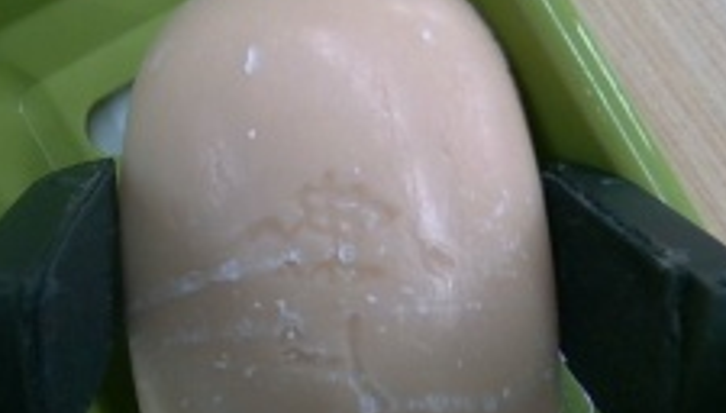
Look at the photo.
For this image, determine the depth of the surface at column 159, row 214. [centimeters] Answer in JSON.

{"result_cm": 8.2}

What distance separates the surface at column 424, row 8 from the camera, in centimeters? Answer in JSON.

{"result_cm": 8.3}

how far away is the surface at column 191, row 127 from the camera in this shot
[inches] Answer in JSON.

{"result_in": 3.1}

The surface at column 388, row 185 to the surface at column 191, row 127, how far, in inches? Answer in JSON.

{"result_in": 0.9}

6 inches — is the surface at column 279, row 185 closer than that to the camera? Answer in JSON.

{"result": true}

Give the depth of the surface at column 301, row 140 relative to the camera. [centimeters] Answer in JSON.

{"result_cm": 7.8}

